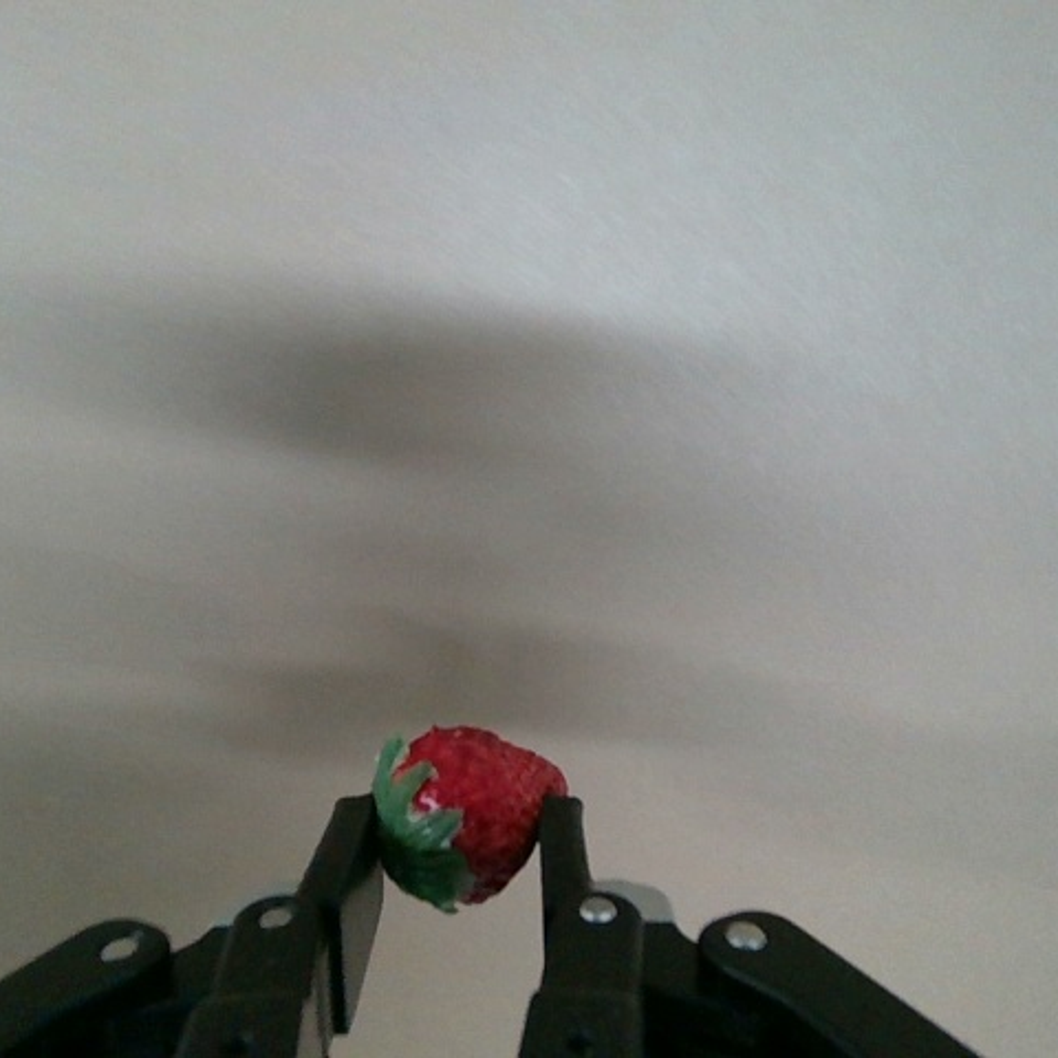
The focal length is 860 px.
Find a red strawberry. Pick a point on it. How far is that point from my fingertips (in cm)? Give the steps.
Where the fingertips would meet: at (458, 843), depth ≈ 16.4 cm
Red strawberry: at (457, 794), depth ≈ 14.3 cm
Ahead = object depth - fingertip depth = 14.3 - 16.4 = -2.1 cm
Right of the fingertips ≈ 0.1 cm
Down from the fingertips ≈ -1.6 cm
Total distance = sqrt(ahead^2 + right^2 + down^2) = sqrt((-2.1)^2 + 0.1^2 + (-1.6)^2) = 2.6 cm
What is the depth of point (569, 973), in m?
0.10
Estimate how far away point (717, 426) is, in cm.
20.4
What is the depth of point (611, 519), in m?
0.21
